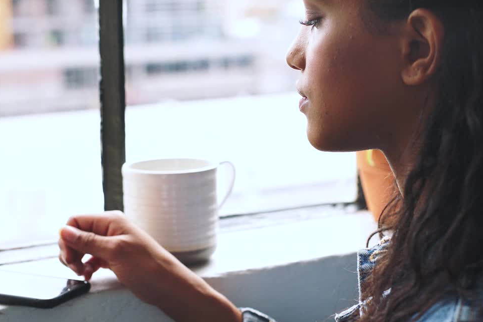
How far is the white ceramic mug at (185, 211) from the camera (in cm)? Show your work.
Endpoints: (122, 181), (234, 181)
True size ≈ 16.1 cm
Size in pixels = 234 − 122 = 112 px
Focal length ≈ 640 px
Distance = focal length × true size / size in pixels = 640 × 16.1 / 112 = 92.0 cm
